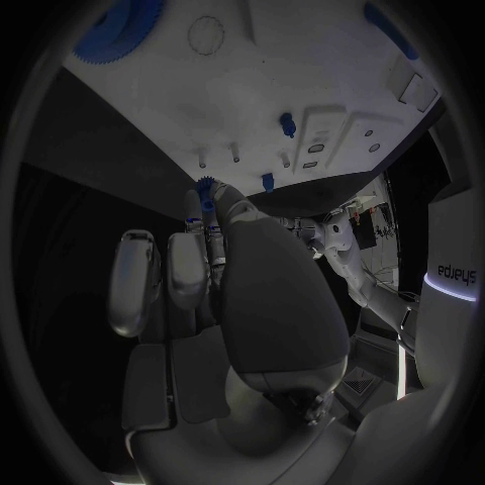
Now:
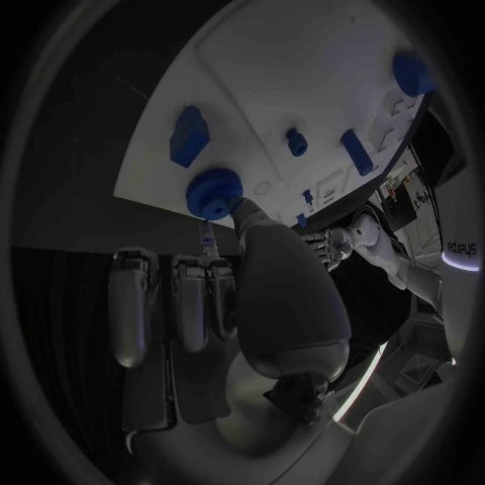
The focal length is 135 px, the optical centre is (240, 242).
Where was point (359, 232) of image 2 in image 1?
[336, 229]
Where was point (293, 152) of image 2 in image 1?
moved
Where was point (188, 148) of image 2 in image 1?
moved
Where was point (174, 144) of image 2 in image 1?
moved
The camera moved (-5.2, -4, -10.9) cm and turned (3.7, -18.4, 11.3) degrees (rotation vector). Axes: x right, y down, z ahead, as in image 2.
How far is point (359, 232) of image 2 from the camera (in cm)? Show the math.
In image 1: (336, 229)
Lens distortion: too large to triangulate
Depth ≈ 32.1 cm
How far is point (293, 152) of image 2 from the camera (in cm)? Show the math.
In image 1: it moved, so can't triangulate
Depth ≈ 8.6 cm
